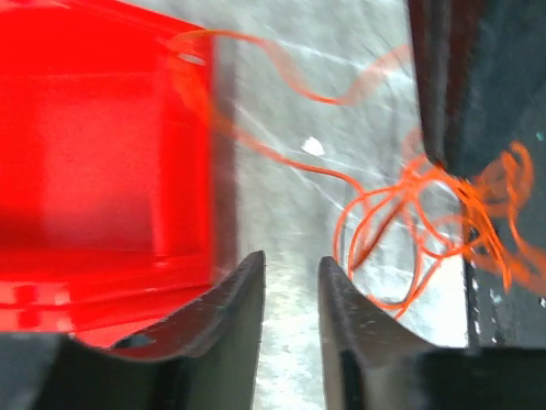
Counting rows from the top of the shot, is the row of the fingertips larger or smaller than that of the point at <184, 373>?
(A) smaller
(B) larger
A
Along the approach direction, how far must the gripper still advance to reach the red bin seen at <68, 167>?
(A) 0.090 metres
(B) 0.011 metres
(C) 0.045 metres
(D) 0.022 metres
A
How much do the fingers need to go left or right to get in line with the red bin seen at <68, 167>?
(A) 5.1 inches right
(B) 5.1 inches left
B
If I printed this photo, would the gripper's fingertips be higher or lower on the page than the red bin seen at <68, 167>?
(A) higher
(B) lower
B
